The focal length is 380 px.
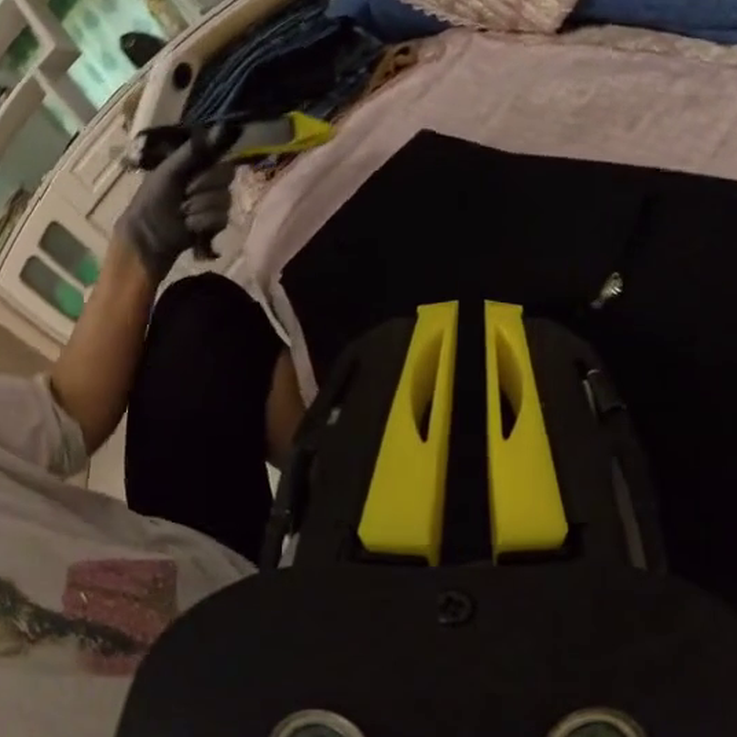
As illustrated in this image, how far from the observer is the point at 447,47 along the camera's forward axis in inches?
28.23

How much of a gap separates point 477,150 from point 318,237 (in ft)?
0.849

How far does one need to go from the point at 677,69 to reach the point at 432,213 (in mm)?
426

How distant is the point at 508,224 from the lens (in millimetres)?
350

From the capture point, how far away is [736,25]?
0.236 m

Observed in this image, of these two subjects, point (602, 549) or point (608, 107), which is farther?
point (608, 107)

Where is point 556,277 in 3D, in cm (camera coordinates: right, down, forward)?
(15.8, -7.7, 29.4)

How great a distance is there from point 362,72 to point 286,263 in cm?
66.7

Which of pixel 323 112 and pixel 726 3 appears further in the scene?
pixel 323 112

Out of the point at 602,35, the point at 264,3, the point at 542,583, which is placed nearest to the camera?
the point at 542,583

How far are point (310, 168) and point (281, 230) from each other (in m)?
0.178

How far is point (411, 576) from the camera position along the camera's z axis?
0.181 ft

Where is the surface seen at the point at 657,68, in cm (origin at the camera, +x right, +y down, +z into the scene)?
(38.6, -43.0, 33.0)

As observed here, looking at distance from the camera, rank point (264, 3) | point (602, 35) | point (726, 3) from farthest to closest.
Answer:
point (264, 3), point (602, 35), point (726, 3)

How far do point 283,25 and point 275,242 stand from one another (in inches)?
22.26

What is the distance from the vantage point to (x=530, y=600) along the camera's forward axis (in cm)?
4.8

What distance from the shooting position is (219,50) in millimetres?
718

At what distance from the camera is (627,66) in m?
0.365

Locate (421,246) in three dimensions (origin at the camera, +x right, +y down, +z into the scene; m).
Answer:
(0.055, -0.133, 0.411)

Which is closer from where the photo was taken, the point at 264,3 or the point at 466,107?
the point at 466,107

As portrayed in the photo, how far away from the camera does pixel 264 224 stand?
75.5 cm

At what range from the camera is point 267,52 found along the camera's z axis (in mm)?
728

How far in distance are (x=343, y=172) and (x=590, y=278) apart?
52.4cm
